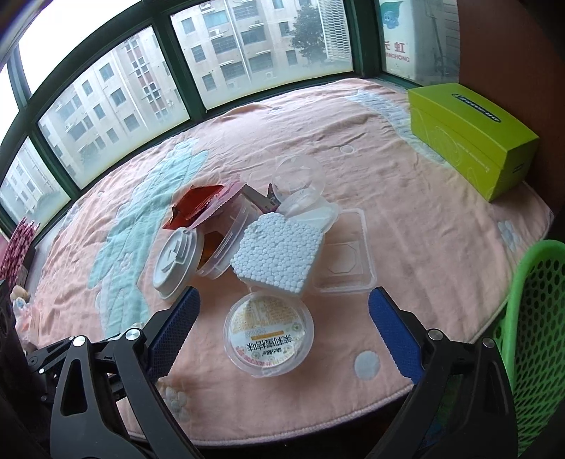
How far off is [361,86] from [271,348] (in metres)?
0.69

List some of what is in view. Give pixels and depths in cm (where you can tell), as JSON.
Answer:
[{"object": "sealed cup", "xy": [268, 335], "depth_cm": 14.6}, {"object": "lid", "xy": [175, 258], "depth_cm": 19.1}, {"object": "foam block", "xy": [279, 254], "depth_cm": 16.3}, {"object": "tub", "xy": [230, 244], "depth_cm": 17.9}, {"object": "empty clear tray", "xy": [346, 263]}, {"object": "basket", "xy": [530, 318]}]

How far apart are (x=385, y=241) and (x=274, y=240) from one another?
11.6 centimetres

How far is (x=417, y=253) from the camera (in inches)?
7.35

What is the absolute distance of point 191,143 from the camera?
0.50 metres

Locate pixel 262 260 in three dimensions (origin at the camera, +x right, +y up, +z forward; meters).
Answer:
(-0.016, -0.024, 0.162)

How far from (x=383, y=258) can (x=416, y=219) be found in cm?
6.7

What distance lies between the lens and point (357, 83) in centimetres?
55.1

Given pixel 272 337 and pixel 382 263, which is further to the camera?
pixel 382 263

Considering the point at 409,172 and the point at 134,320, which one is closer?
the point at 134,320

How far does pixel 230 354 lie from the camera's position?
0.14 m

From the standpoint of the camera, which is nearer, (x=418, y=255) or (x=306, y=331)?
(x=306, y=331)

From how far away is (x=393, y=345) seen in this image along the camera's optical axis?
0.08 metres

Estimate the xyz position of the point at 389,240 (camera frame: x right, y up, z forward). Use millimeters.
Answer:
(107, -12, 205)

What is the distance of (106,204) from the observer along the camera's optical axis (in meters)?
0.43

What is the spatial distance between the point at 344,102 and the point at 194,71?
0.46 m

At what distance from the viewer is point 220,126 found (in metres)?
0.51

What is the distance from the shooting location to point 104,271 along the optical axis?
27.7 cm
